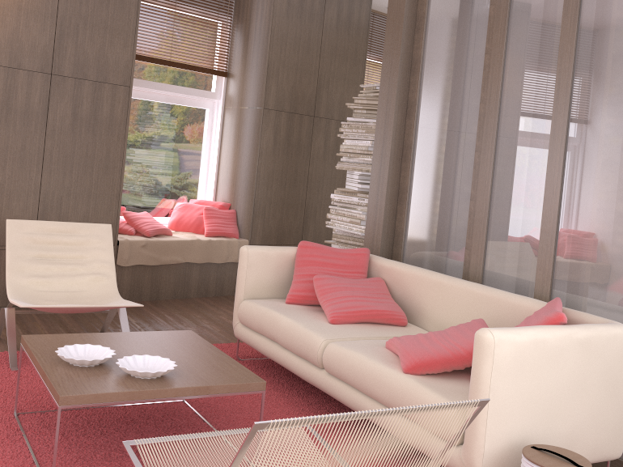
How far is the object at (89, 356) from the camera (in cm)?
302.7
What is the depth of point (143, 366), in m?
2.929
